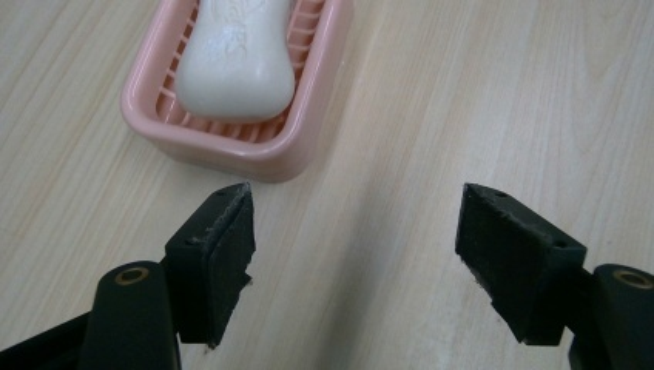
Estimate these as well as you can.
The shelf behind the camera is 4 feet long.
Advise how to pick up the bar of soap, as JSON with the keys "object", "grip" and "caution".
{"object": "bar of soap", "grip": "hold it gently but firmly by its sides", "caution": "it may be slippery, especially if wet"}
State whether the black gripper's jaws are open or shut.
The black gripper's jaws are open, with nothing held between them.
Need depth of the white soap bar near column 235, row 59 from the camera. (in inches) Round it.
5 inches.
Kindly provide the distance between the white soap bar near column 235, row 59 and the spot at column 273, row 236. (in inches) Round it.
3 inches.
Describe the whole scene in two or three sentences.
A white bar of soap rests in a pink, ribbed soap dish on a pale surface with a wood-grain pattern. Two black gripper fingers reach in from the lower left and lower right.
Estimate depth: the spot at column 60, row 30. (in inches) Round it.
8 inches.
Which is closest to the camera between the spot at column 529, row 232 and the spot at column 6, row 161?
The spot at column 529, row 232.
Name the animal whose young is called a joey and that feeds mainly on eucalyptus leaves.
The koala
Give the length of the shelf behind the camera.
The shelf behind the camera is 4 feet long.
